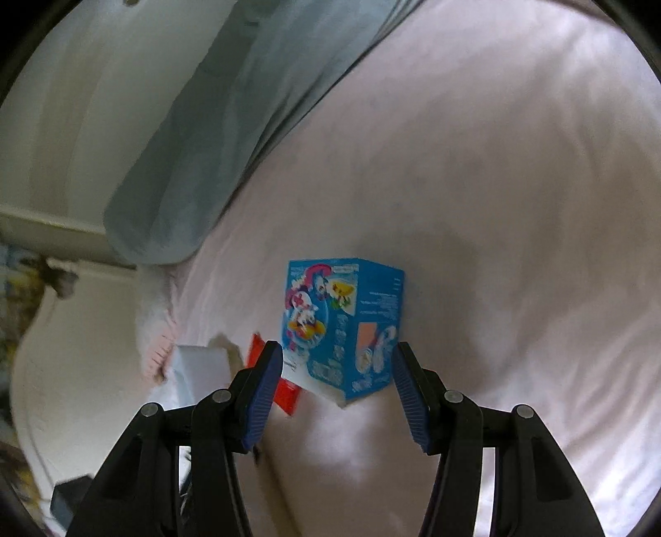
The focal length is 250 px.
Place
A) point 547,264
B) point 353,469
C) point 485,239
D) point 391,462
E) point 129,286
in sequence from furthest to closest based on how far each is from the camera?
point 129,286, point 353,469, point 391,462, point 485,239, point 547,264

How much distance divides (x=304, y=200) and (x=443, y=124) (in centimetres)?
18.2

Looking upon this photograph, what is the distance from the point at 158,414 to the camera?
0.06 meters

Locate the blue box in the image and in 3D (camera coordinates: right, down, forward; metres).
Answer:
[341,326], at (0.004, 0.028, 0.160)

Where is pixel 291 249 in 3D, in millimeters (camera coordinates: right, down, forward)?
(-54, -41, 302)

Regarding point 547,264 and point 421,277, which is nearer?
point 547,264

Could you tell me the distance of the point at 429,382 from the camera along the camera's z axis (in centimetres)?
8.6

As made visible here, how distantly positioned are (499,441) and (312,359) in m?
0.14

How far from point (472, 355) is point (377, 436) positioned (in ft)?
0.35

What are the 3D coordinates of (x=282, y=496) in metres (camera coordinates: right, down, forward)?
(-0.076, 0.304, 0.264)

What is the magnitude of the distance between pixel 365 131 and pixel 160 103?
0.49 meters

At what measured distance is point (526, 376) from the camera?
121 mm

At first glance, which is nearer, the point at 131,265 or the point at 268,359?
the point at 268,359

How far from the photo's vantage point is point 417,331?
0.594 feet

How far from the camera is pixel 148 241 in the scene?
538 mm

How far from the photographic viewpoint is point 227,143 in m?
0.37

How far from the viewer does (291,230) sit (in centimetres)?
30.7

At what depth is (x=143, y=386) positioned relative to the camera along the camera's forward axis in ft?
2.43
